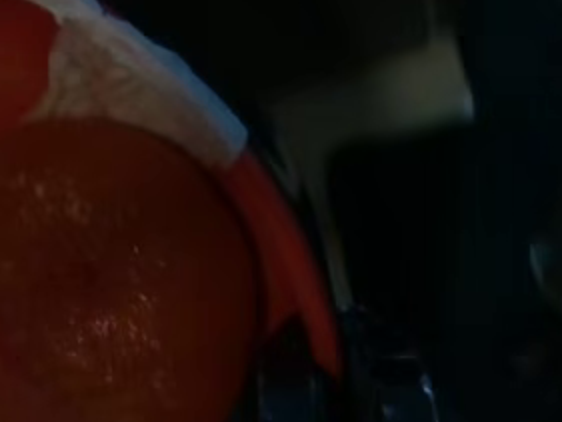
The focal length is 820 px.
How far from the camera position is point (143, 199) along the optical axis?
0.122 meters

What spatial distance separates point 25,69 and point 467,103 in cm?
93.2

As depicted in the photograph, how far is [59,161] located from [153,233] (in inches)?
0.76

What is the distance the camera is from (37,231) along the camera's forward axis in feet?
0.431

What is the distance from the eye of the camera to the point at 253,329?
0.392 feet

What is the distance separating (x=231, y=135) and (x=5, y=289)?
0.069m

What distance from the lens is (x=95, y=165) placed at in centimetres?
12.4

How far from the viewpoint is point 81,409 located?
5.10 inches

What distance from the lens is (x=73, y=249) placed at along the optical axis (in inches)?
5.10

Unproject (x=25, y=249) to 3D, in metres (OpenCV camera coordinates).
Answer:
(-0.042, 0.006, 0.132)

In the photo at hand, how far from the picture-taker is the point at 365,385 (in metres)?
0.083

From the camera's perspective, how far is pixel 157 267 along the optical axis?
124 mm

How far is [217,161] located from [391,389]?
0.029 meters

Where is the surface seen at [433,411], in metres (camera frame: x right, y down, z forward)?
(0.015, 0.020, 0.079)

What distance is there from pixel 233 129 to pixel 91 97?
0.042m

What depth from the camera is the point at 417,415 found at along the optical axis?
78mm

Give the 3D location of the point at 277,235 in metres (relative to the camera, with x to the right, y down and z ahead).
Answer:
(0.000, 0.003, 0.084)
